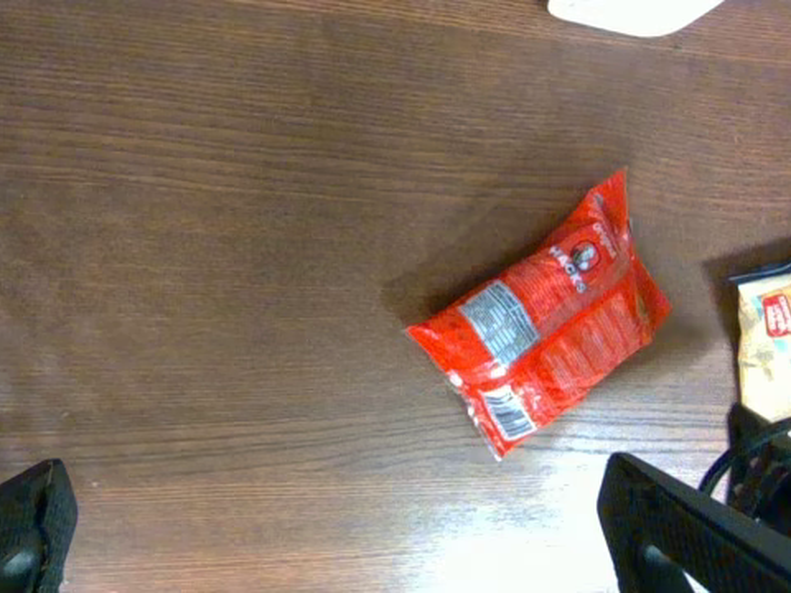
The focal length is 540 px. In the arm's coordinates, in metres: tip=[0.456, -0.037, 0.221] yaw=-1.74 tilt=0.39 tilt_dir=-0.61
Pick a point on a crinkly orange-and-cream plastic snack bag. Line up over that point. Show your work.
Crinkly orange-and-cream plastic snack bag: pixel (539, 331)
Where the gripper would land: (272, 315)
Offset right in the picture: about 0.154 m
Offset up in the picture: about -0.008 m
Picture right, in the arm's axes = (cos(yaw), sin(yaw)) = (cos(-1.74), sin(-1.74)) = (-0.168, -0.986)
Picture up, in the arm's axes = (-sin(yaw), cos(yaw)) = (0.986, -0.168)
Move = offset right * picture right + offset up * picture up = 0.154 * (-0.168, -0.986) + (-0.008) * (0.986, -0.168) = (-0.034, -0.150) m
Goal = tip + move = (0.456, -0.037) + (-0.034, -0.150) = (0.422, -0.187) m
Distance to move = sqrt((-0.034)^2 + (-0.150)^2) = 0.154 m
Lined up before the move (within 0.02 m)? 0.154 >= 0.02, so no
